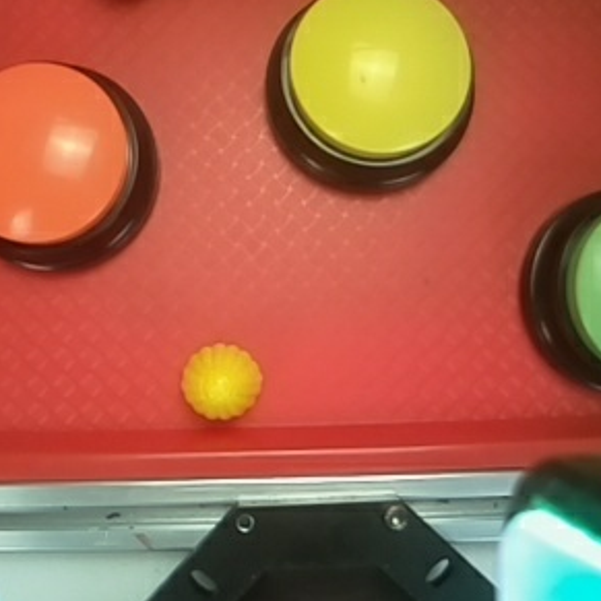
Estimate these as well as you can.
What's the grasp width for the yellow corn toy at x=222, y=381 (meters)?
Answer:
About 0.031 m across.
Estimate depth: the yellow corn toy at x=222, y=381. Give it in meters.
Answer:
Roughly 0.263 m.
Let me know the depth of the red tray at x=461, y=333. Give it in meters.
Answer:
Depth: 0.283 m.
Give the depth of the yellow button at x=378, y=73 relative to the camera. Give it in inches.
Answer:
Its depth is about 9.9 in.
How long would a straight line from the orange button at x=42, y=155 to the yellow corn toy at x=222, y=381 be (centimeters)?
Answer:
The distance is about 10.7 cm.
